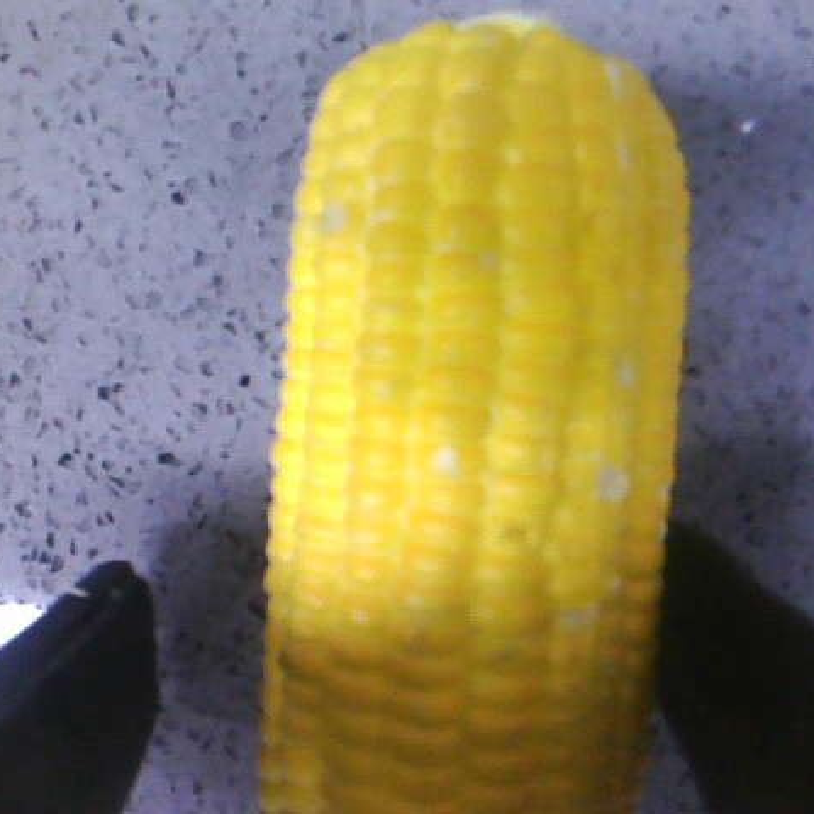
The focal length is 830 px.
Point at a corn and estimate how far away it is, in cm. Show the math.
Location: (473, 450)
Opposite edges: (281, 407), (674, 435)
Apparent size = sqrt((674 - 281)**2 + (435 - 407)**2) = 394 px
True size ~ 4.6 cm
Depth = focal length * true size / apparent size = 830 * 4.6 / 394 = 9.7 cm
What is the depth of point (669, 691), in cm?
11.7
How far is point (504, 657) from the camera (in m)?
0.09
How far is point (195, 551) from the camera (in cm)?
13.3
